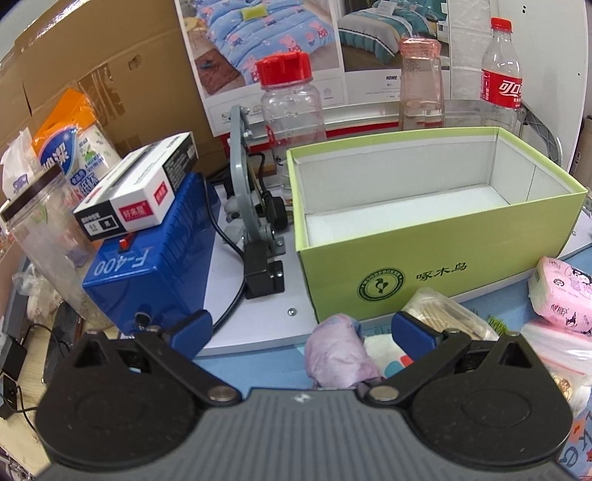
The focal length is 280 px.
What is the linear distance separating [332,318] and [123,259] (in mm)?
180

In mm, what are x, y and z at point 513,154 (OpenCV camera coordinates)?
(251, -110, 249)

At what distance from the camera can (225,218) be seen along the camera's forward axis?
14.03 inches

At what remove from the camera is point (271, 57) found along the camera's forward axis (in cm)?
21.7

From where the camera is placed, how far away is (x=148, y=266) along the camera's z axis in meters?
0.19

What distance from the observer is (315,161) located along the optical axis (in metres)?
0.28

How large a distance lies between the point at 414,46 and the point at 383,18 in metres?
0.12

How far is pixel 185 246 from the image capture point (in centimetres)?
24.4

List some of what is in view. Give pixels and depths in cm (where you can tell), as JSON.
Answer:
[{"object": "pink tissue pack", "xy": [562, 296]}, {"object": "crumpled lilac cloth", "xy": [339, 351], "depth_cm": 12.8}, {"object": "open light green box", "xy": [425, 273], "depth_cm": 18.7}]

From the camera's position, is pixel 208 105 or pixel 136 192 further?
pixel 208 105

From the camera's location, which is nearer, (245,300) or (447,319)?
(447,319)

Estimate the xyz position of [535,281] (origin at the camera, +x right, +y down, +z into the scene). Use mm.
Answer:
(213, 33, 188)

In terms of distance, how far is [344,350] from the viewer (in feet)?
0.42

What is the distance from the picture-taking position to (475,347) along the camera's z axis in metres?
0.08

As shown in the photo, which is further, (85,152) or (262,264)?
(85,152)

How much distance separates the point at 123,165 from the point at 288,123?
7.95 inches

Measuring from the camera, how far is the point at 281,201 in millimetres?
311

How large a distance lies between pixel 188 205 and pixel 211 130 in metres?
0.15
